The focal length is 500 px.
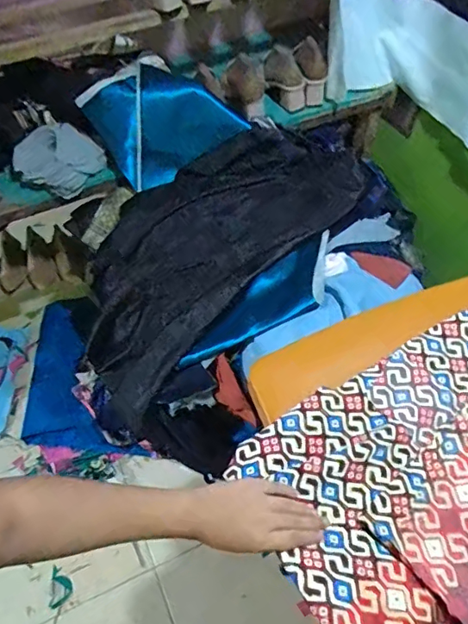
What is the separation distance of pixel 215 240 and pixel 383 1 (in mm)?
644

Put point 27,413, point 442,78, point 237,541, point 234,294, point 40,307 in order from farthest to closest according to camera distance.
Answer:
point 40,307, point 27,413, point 442,78, point 234,294, point 237,541

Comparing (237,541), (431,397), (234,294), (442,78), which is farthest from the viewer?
(442,78)

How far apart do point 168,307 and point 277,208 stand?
316mm

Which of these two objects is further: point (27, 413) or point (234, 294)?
point (27, 413)

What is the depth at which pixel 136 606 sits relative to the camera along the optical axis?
113.1cm

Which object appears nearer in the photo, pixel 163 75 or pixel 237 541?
pixel 237 541

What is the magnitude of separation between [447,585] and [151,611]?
0.839 metres

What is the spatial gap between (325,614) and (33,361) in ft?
4.228

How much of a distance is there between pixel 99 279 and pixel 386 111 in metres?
0.850

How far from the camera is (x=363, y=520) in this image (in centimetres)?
55.3

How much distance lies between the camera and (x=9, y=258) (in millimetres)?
1484

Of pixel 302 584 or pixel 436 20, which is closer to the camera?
pixel 302 584

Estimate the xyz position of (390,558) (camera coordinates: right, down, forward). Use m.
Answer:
(0.166, 0.262, 0.528)

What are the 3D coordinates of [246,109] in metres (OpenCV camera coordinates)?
(0.029, -0.457, 1.142)

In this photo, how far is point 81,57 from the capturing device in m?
1.153

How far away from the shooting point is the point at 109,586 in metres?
1.156

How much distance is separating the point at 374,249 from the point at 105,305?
62.3 cm

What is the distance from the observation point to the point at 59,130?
111.0cm

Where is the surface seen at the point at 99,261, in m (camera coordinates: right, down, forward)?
(-0.331, -0.124, 1.228)

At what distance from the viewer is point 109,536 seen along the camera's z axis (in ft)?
1.429

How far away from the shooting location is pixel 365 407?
637 mm

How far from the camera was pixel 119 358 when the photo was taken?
123.0cm
